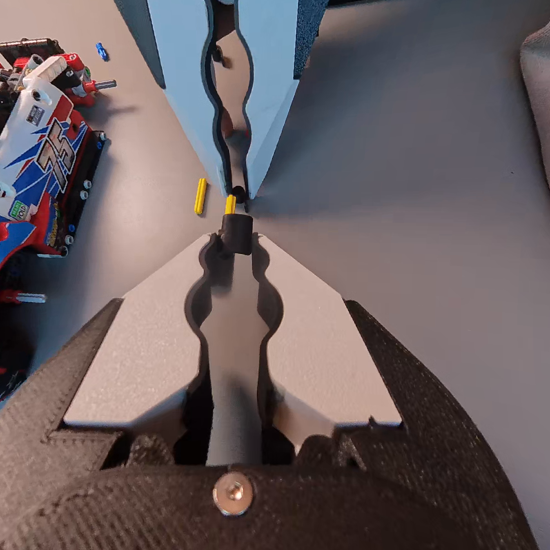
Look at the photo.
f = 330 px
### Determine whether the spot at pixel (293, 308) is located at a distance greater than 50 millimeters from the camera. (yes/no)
Yes

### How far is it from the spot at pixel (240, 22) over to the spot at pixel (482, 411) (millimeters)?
192

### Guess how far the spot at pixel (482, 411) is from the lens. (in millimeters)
151

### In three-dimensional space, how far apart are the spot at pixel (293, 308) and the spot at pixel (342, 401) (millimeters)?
30

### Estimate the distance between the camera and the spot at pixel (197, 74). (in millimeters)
145

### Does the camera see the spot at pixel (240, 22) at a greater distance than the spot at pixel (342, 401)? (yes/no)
Yes

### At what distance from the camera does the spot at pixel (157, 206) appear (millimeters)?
195

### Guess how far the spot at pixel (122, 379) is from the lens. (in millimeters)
69

